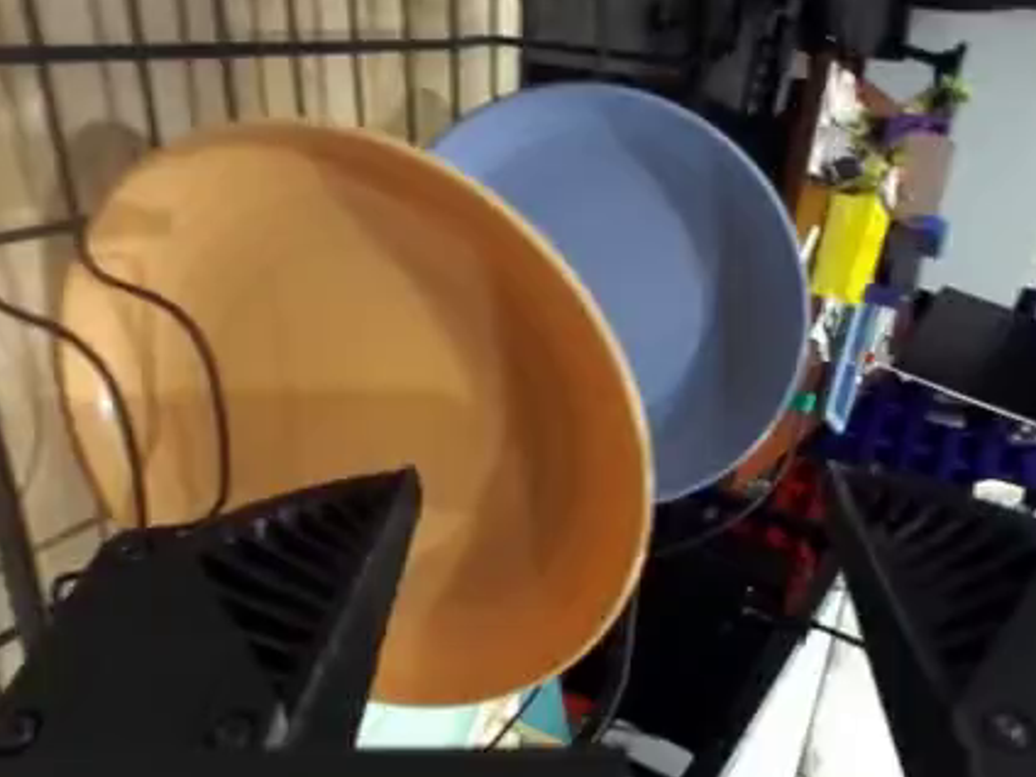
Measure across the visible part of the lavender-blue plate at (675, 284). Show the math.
Actual size: about 15.5 cm
Edges: (548, 85), (768, 423)
Apparent size = sqrt((768 - 548)^2 + (423 - 85)^2) = 403 px
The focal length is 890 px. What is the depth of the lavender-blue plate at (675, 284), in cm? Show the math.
Distance from the camera = focal length * actual size / apparent size = 890 * 15.5 / 403 = 34.2 cm
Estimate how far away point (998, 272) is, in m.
3.587
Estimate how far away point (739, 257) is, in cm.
34.7
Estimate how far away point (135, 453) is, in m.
0.271
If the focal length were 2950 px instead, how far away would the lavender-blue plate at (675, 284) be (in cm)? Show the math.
Distance from the camera = focal length * actual size / apparent size = 2950 * 15.5 / 403 = 113.5 cm
